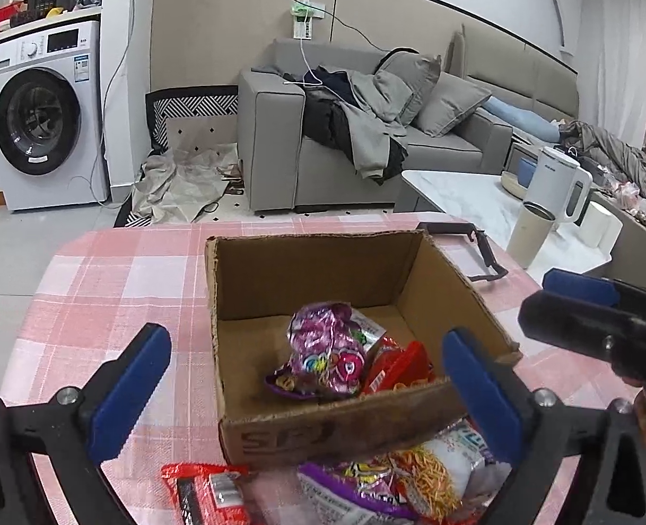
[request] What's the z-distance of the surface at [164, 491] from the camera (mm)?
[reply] 174 millimeters
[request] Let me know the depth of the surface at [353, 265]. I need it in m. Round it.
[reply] 0.30 meters
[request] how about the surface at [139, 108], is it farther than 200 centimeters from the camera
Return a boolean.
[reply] false
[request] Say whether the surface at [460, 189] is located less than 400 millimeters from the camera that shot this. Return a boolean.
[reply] false
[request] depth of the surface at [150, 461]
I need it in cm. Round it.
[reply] 19 centimeters
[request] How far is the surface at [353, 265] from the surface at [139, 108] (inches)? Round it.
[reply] 60 inches
